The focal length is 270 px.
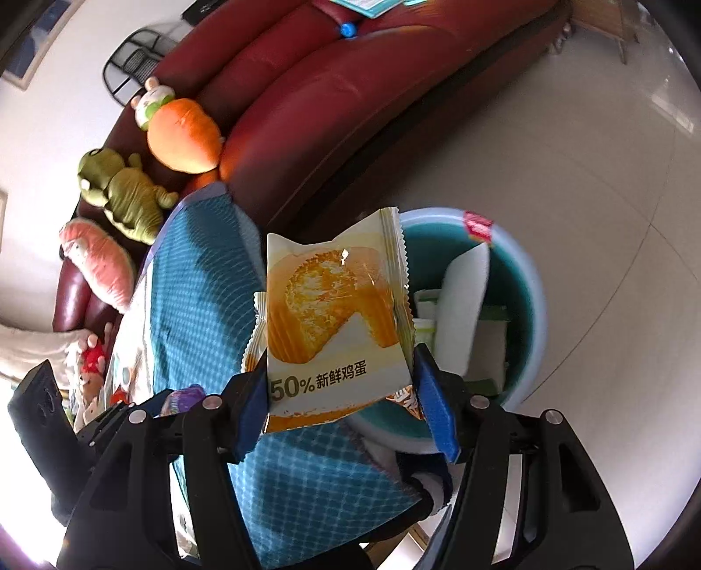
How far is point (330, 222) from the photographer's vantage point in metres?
0.71

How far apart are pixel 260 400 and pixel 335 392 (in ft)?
0.09

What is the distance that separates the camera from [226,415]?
0.222 ft

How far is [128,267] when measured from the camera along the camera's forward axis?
33.42 inches

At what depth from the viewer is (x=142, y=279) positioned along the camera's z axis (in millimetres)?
587

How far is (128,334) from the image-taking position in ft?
1.80

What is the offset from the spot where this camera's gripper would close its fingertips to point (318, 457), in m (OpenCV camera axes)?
(-0.024, 0.110, 0.061)

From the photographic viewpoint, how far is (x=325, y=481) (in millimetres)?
186

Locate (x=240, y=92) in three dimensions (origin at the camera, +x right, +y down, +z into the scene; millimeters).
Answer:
(-382, -685, 749)

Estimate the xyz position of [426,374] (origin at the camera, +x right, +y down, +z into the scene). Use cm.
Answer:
(2.8, 3.2, 8.8)

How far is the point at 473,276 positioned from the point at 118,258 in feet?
3.98

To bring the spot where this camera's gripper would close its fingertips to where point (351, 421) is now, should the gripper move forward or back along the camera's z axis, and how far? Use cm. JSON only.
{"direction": "forward", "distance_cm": 9.3}

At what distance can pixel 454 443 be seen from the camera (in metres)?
0.06

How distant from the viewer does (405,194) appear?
80.6 centimetres

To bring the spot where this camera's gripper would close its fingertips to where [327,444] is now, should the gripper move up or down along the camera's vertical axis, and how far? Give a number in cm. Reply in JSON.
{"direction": "down", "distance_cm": 9.9}

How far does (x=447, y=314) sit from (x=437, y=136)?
603 millimetres

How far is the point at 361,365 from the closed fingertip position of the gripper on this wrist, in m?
0.04

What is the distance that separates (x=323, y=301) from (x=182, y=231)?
19.96 inches

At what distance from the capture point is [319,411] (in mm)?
90

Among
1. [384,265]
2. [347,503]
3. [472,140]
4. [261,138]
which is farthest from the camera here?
[472,140]

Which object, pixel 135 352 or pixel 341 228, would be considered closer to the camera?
pixel 135 352

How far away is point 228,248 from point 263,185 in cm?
19.7

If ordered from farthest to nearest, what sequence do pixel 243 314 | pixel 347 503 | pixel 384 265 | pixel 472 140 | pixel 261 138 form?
pixel 472 140 → pixel 261 138 → pixel 243 314 → pixel 347 503 → pixel 384 265

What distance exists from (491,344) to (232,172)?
2.164 feet

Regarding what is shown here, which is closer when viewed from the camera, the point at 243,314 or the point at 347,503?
the point at 347,503

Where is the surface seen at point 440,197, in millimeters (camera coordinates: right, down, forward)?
(280, -248, 738)

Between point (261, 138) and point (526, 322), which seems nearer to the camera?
point (526, 322)
